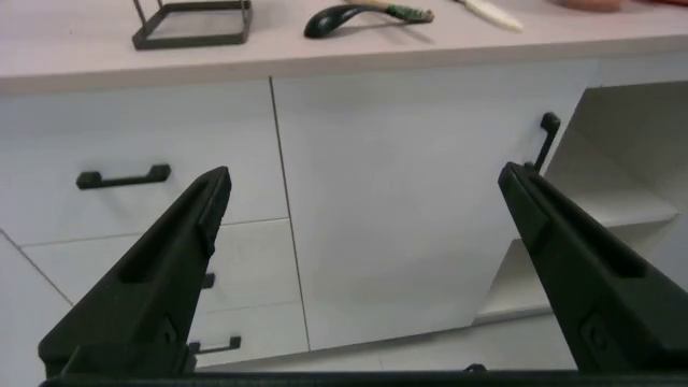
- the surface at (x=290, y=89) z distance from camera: 382mm
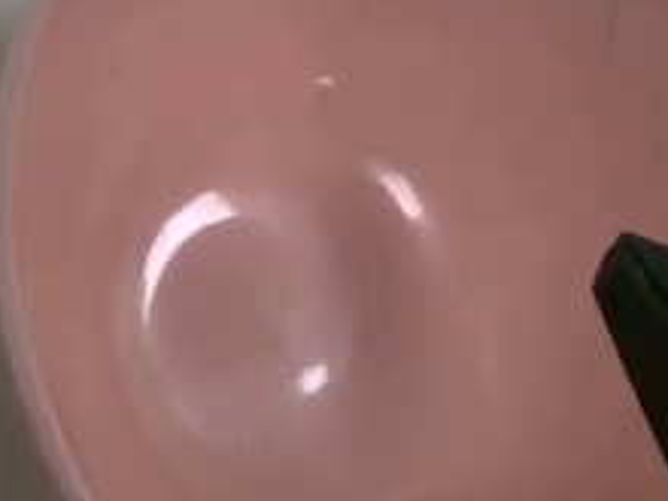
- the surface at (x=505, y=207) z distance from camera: 220mm
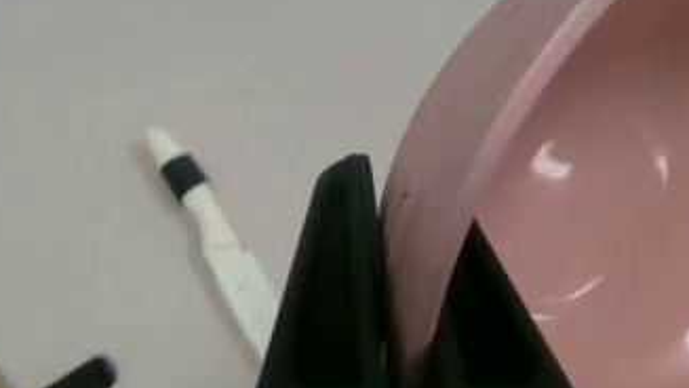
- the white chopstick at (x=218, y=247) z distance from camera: 409mm
